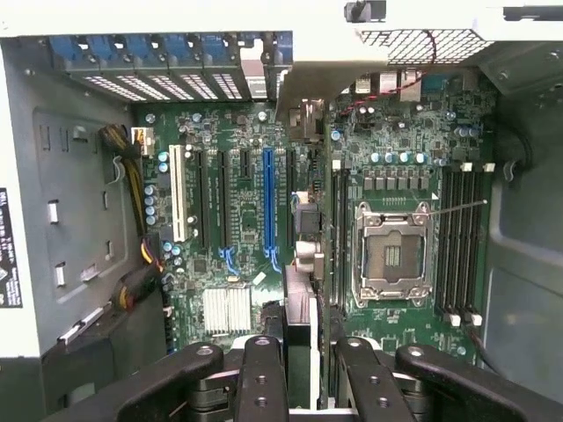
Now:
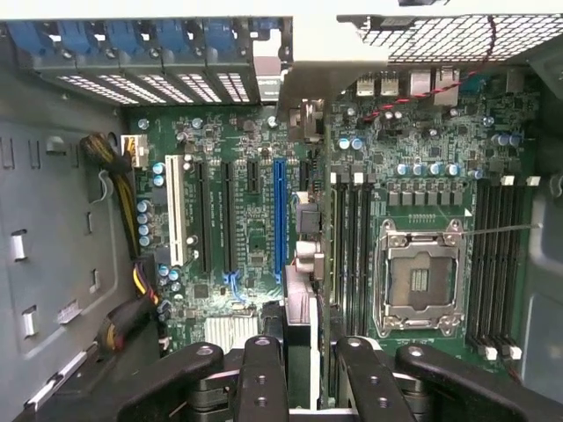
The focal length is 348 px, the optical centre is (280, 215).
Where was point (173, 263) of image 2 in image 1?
[176, 239]
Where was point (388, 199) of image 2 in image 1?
[363, 184]
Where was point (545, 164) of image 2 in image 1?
[502, 153]
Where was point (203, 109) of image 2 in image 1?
[202, 105]
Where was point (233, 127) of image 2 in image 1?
[228, 121]
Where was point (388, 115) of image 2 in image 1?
[362, 110]
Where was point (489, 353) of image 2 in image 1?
[453, 320]
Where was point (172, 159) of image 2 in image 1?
[175, 148]
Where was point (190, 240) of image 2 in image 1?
[190, 219]
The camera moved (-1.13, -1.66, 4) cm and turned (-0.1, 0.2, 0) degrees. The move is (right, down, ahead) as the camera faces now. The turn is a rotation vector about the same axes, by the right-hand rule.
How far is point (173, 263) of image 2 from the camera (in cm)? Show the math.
Same point in image 1: (176, 239)
Lens distortion: small
Without the rotation = (176, 239) rotated by (0.1, -0.2, 0) degrees = (175, 238)
Shift in y = 238 - 263 = -25 px
Pixels from centre = 238 - 215 = 23 px
Depth = (focal length * move down - pixels from centre * move ahead) / shift = (348 * (-1.66) - 23 * 4) / (-25) = (-577.68 - 92) / (-25) = -669.68 / (-25) = 26.8 cm
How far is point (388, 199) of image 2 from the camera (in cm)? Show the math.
Same point in image 1: (363, 184)
Lens distortion: small
Without the rotation = (363, 184) rotated by (0.1, -0.2, 0) degrees = (362, 183)
Shift in x = 362 - 388 = -26 px
Pixels from centre = 362 - 280 = 82 px
Depth = (focal length * move right - pixels from centre * move ahead) / shift = (348 * (-1.13) - 82 * 4) / (-26) = (-393.24 - 328) / (-26) = -721.24 / (-26) = 27.7 cm
